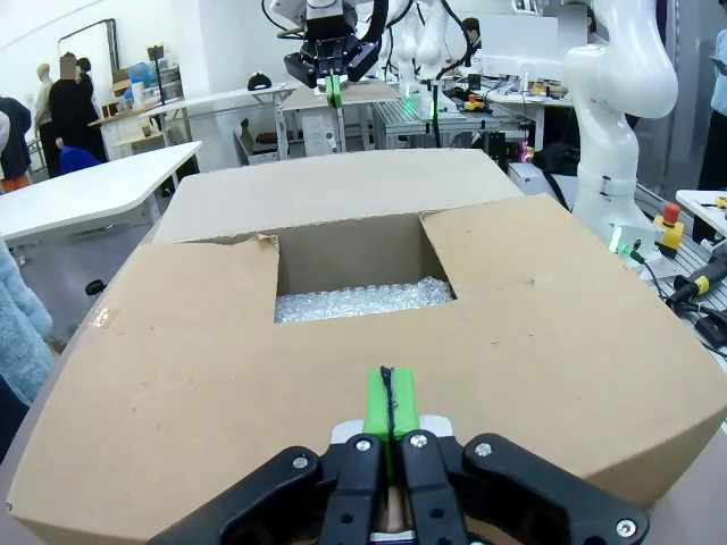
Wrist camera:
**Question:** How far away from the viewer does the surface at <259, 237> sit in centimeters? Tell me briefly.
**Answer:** 32.6 cm from the camera.

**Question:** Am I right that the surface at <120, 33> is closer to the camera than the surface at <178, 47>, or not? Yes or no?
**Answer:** no

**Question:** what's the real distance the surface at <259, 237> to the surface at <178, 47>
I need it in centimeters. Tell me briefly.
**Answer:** Just about 370.7 cm.

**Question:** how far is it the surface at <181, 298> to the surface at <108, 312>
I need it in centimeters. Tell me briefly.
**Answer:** They're about 5.1 cm apart.

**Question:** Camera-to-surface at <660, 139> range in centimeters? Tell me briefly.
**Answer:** Approximately 269.9 cm.

